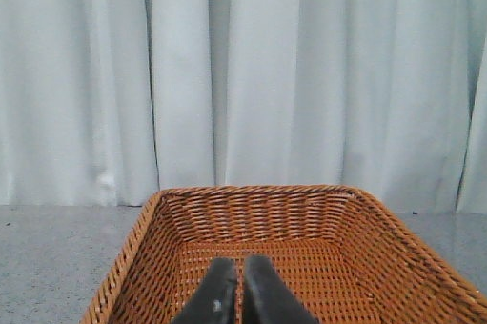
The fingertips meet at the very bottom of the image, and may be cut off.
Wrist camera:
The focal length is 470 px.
right shift needed to reach the brown basket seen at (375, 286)? -> Yes.
Forward distance along the gripper's pointing direction, fingertips to the brown basket? Report lengths in centimetres. Just the number. -> 24.4
